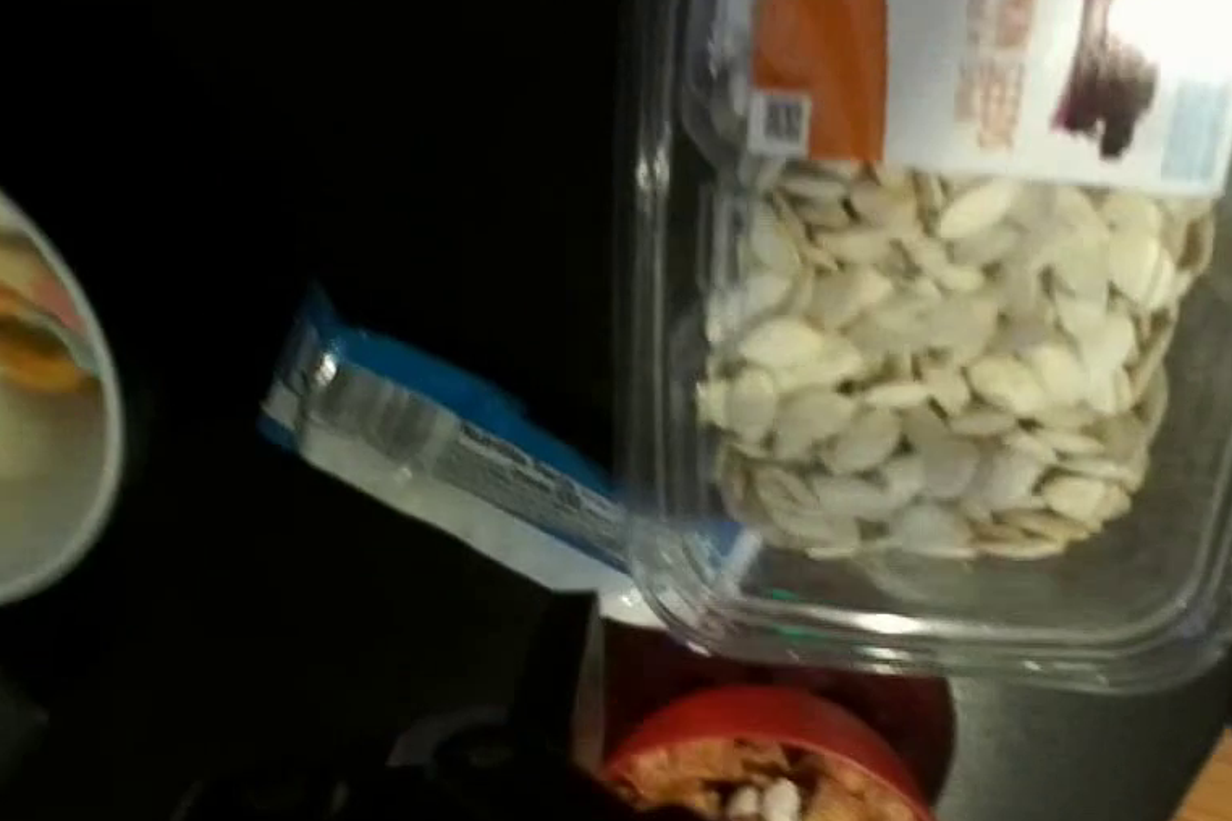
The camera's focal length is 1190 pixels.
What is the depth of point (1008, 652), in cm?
26.8
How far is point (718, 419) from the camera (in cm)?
27.8
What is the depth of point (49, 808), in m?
0.403
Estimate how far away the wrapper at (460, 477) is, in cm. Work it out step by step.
True span ≈ 4.2 cm
Opposite edges: (434, 526), (505, 396)
Span in the image = √((505 − 434)² + (526 − 396)²) = 148 px
Distance = focal length × true span / span in the image = 1190 × 4.2 / 148 = 33.8 cm
